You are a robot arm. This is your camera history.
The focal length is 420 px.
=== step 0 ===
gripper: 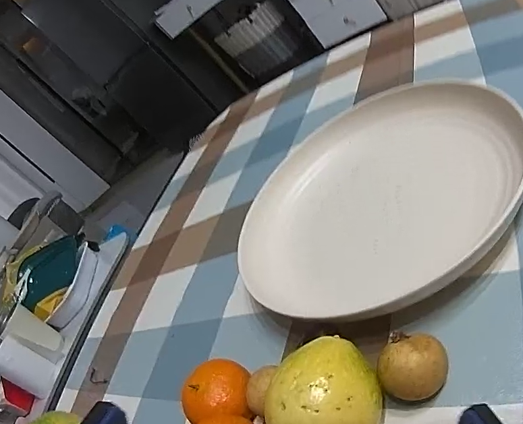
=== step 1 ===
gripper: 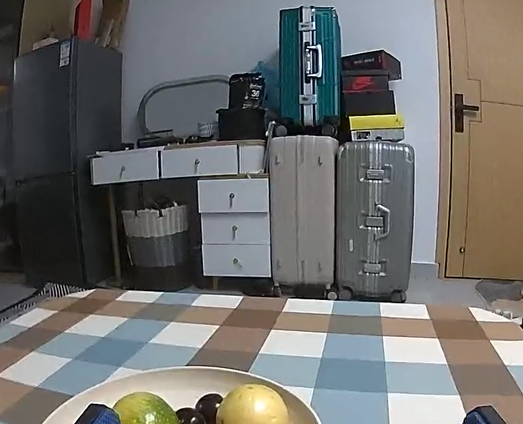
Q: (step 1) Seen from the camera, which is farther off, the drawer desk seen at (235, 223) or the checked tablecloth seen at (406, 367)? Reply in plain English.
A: That would be the drawer desk.
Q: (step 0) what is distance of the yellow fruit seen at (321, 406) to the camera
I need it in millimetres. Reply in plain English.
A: It's about 169 mm away.
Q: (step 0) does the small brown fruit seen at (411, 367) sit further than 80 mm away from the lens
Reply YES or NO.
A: YES
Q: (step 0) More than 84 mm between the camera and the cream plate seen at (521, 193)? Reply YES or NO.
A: YES
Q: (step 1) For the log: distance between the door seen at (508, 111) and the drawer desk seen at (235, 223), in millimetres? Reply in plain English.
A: About 2163 mm, straight-line.
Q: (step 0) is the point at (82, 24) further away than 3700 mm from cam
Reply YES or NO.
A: NO
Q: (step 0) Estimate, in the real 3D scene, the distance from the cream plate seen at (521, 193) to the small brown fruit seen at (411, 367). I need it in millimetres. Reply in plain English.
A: It comes to 112 mm.
